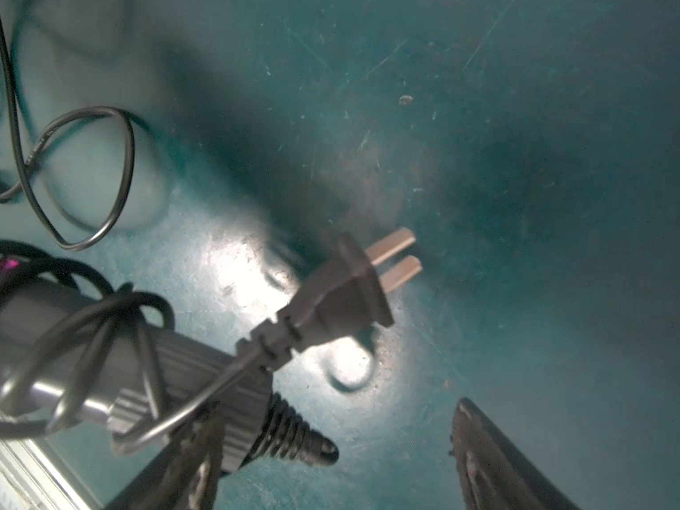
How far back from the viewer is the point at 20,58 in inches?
8.38

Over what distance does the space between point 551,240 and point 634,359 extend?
5.3cm

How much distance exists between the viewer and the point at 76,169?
0.212 meters

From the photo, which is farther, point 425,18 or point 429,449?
point 429,449

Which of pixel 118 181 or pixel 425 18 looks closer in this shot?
pixel 425 18

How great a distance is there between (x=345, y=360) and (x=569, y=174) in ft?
0.416

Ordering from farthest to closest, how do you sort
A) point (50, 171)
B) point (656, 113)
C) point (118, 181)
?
1. point (50, 171)
2. point (118, 181)
3. point (656, 113)

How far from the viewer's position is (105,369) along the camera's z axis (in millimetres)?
95

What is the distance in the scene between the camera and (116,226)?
208 mm

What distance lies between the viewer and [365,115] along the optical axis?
13.8cm

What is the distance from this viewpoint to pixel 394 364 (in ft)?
0.506

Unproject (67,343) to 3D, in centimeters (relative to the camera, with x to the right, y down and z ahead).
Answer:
(-8.6, 2.6, 9.3)

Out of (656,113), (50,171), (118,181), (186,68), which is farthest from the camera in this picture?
(50,171)

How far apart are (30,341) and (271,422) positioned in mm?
82

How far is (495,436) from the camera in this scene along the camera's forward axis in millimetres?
79

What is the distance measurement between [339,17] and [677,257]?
0.528ft

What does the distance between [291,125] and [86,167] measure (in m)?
0.166

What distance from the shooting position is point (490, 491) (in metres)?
0.076

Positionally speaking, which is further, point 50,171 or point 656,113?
point 50,171

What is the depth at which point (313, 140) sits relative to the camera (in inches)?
5.85

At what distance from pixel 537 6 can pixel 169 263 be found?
8.79 inches

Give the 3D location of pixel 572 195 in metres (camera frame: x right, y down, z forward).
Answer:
(0.090, -0.022, 0.118)

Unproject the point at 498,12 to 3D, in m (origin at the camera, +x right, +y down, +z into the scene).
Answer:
(0.061, -0.088, 0.116)
